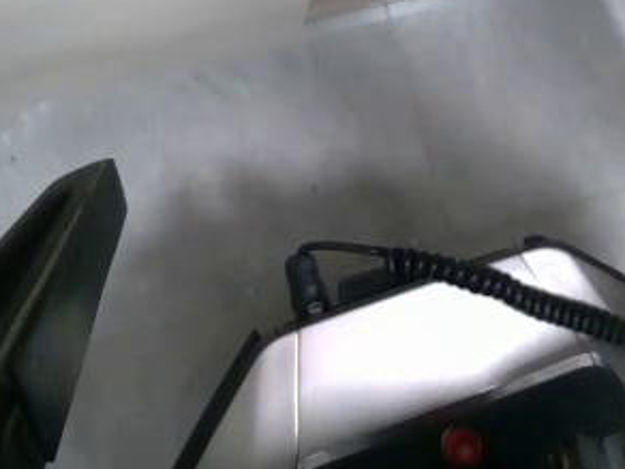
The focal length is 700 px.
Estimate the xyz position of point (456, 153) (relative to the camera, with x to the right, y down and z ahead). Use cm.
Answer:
(16.0, -9.0, 76.5)

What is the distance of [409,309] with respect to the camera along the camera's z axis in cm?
50.2

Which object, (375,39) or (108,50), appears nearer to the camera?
(108,50)

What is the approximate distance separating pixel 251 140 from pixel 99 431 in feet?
1.090

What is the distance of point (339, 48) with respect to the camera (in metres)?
0.754

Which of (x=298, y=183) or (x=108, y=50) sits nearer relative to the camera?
(x=108, y=50)

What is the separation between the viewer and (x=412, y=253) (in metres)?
0.509

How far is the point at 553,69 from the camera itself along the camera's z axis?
2.571 ft

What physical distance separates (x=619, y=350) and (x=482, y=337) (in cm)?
10.4

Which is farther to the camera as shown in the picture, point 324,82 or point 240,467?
point 324,82

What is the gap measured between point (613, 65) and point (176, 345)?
581 mm

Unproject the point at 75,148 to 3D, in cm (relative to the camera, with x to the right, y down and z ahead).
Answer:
(-23.8, -8.7, 71.0)

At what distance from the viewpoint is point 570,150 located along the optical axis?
78.1 centimetres

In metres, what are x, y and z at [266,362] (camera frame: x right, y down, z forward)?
(-0.032, 0.089, 0.490)

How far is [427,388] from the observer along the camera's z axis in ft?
1.664

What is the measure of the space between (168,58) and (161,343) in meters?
0.301

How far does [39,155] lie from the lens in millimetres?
706

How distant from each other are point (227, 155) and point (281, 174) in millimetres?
59

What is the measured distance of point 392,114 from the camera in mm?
759

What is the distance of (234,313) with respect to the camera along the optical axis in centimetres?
72.9

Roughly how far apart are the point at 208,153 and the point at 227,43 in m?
0.187
